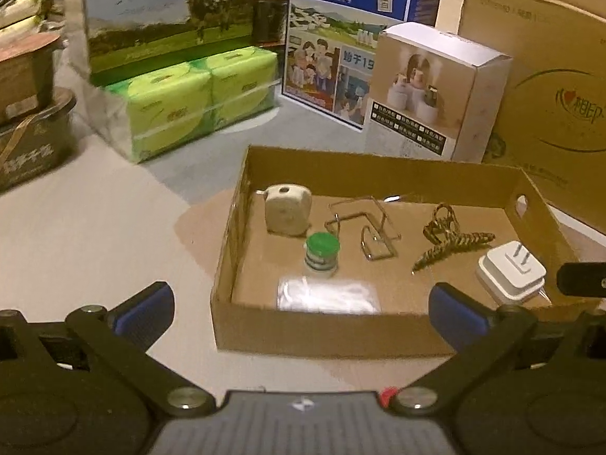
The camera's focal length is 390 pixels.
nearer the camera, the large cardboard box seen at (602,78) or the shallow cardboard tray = the shallow cardboard tray
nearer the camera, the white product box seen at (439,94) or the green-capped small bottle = the green-capped small bottle
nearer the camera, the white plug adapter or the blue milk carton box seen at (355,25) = the white plug adapter
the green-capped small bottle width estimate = 2.9 centimeters
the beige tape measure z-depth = 37.4 centimeters
